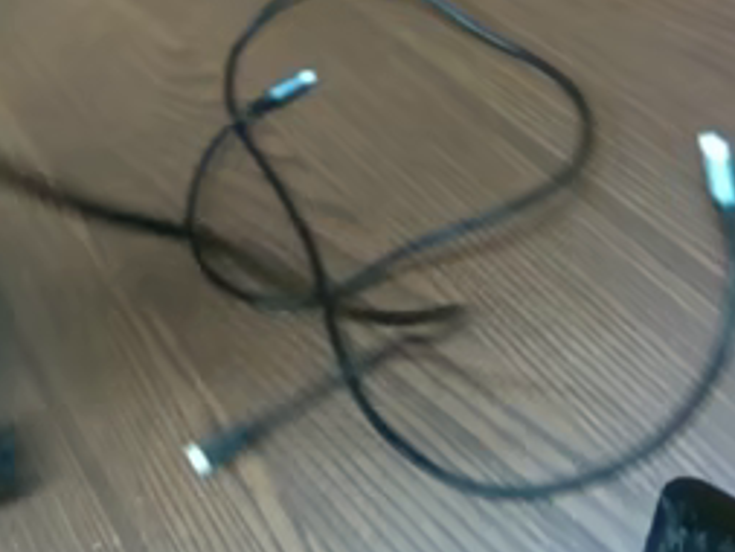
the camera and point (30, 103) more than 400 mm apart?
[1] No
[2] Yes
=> 2
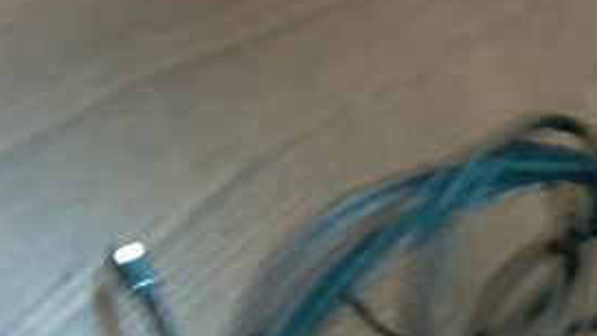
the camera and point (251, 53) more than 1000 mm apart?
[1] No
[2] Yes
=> 1
